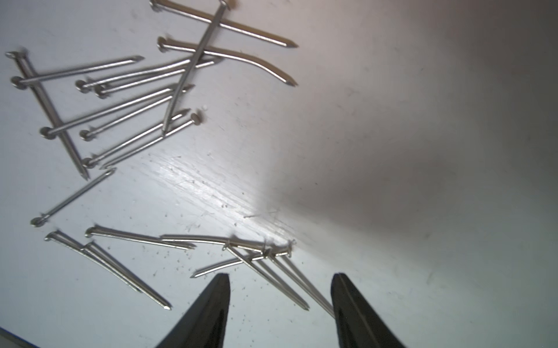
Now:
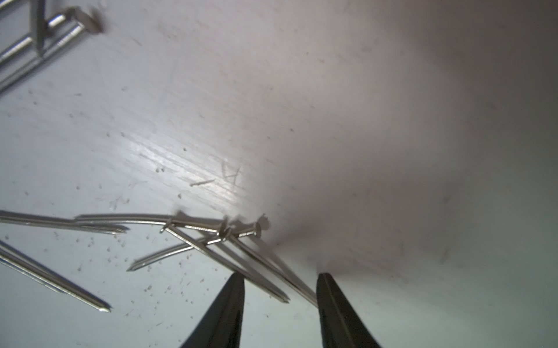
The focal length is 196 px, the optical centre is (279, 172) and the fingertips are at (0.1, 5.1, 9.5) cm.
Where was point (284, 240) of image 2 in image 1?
[308, 260]
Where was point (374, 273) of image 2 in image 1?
[376, 289]
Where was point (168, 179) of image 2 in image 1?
[229, 213]
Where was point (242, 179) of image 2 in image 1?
[280, 214]
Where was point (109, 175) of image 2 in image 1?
[189, 208]
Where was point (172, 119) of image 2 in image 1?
[237, 174]
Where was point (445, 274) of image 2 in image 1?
[432, 294]
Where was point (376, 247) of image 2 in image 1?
[376, 269]
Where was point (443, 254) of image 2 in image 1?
[428, 275]
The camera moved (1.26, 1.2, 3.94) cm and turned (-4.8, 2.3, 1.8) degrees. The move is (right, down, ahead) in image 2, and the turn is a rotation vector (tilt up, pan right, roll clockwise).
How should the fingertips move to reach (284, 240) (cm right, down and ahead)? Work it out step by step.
Same point in image 1: (308, 260)
Lens distortion: small, but non-square pixels can throw off triangulation
Estimated depth ≈ 9.7 cm
Right of the camera ≈ 0.3 cm
Down from the camera ≈ 3.2 cm
Offset = (right, down, depth) - fingertips = (0.3, 3.2, 9.7) - (0.1, 5.1, 9.5) = (0.2, -1.9, 0.2) cm
Between the fingers? maybe
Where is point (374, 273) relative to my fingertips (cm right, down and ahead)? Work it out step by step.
Same point in image 1: (376, 289)
Lens distortion: small, but non-square pixels can throw off triangulation
Estimated depth ≈ 10.3 cm
Right of the camera ≈ 5.0 cm
Down from the camera ≈ 5.0 cm
Offset = (right, down, depth) - fingertips = (5.0, 5.0, 10.3) - (0.1, 5.1, 9.5) = (4.9, -0.1, 0.8) cm
Between the fingers? maybe
